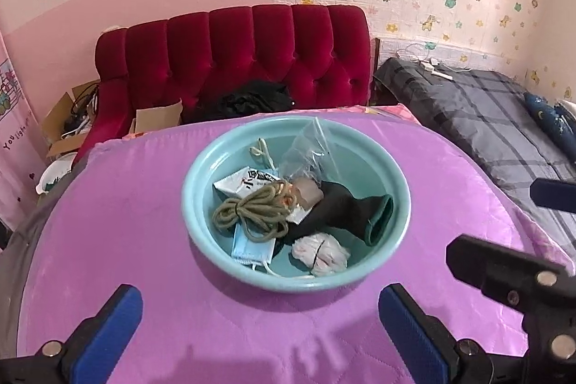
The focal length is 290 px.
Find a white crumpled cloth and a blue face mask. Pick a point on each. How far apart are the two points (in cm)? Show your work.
White crumpled cloth: at (321, 253), depth ≈ 32.4 cm
Blue face mask: at (251, 249), depth ≈ 32.7 cm
Gap across the image ≈ 8.1 cm
Depth gap = 32.7 - 32.4 = 0.3 cm
Distance = √(gap across the image² + depth gap²) = √(8.1² + 0.3²) = 8.1 cm
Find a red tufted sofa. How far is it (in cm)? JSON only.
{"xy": [244, 56], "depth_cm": 108.9}
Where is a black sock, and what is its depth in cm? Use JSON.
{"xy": [349, 211], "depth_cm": 29.9}
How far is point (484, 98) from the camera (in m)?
1.071
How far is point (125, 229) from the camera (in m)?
0.408
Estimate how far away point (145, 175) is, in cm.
48.1
